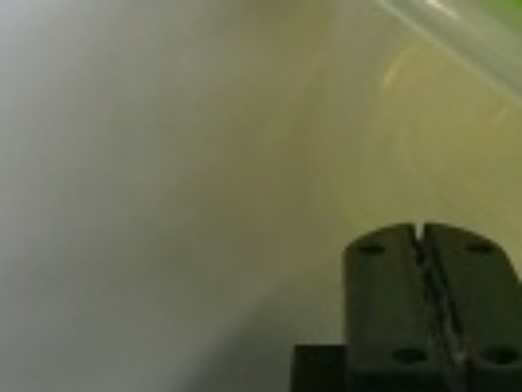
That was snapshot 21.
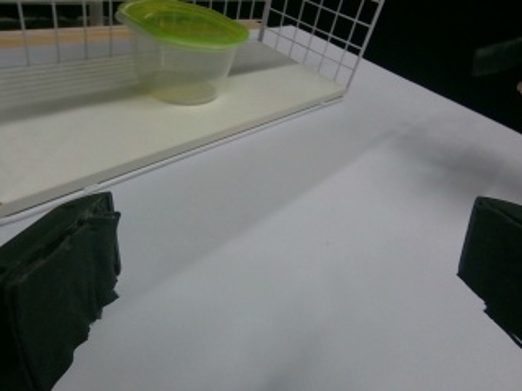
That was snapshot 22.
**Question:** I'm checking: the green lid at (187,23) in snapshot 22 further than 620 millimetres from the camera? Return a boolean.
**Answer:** false

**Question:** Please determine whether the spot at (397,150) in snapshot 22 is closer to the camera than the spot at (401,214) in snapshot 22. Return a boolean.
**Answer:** false

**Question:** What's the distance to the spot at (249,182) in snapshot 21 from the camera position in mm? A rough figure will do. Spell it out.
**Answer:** one hundred thirty-three millimetres

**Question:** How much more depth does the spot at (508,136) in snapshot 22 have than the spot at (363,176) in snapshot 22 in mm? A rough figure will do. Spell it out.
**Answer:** one hundred seventy-four millimetres

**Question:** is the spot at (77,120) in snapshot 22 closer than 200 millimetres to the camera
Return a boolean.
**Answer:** false

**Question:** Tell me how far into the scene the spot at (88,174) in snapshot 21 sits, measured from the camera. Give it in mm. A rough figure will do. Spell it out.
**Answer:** one hundred thirty-two millimetres

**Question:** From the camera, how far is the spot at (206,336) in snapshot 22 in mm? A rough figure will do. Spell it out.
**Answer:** one hundred seventy-five millimetres

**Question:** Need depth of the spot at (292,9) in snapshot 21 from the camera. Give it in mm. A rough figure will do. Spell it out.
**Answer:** one hundred fifty millimetres

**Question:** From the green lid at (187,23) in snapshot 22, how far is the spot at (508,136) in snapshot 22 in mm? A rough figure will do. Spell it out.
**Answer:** four hundred fifty-eight millimetres

